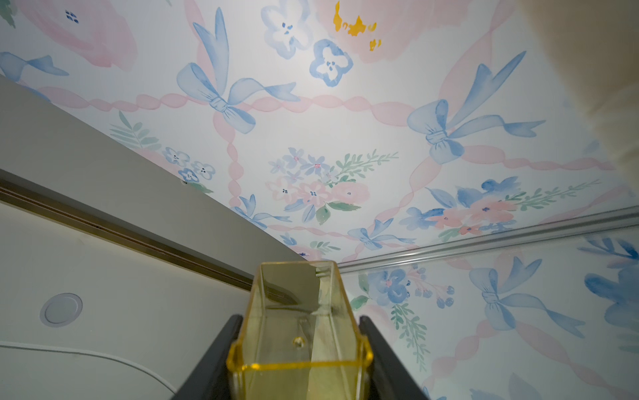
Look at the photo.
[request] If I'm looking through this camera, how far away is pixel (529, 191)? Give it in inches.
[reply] 18.4 inches.
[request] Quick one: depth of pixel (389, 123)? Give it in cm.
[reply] 39.5 centimetres.
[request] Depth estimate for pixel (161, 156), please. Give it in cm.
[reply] 53.6 centimetres.
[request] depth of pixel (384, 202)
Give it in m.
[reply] 0.560 metres.
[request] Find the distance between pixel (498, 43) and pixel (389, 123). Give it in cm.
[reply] 15.9 centimetres.
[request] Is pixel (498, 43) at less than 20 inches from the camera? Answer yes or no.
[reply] Yes.
